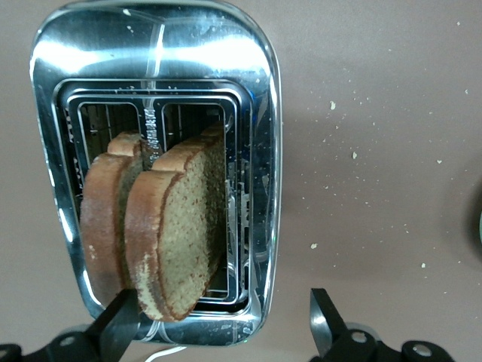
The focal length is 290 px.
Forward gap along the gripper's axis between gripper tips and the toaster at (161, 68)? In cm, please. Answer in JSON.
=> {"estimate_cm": 0.6}
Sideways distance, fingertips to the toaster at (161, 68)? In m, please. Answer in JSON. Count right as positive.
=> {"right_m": -0.034}
